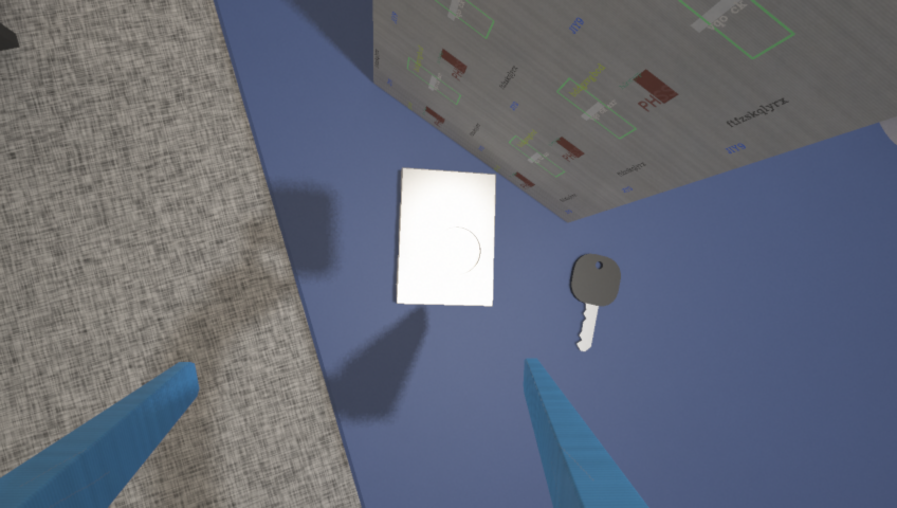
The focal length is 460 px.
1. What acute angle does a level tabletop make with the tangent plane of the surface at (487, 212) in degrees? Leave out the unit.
0
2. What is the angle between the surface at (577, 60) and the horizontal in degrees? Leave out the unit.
90
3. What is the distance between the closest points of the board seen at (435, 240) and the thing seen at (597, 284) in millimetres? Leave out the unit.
42
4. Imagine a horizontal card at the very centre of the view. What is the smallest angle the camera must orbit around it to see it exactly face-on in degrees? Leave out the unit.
10
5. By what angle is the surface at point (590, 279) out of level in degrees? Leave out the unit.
0
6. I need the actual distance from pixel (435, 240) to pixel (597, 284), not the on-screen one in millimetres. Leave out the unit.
85
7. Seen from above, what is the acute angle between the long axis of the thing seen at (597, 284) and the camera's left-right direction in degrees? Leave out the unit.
77
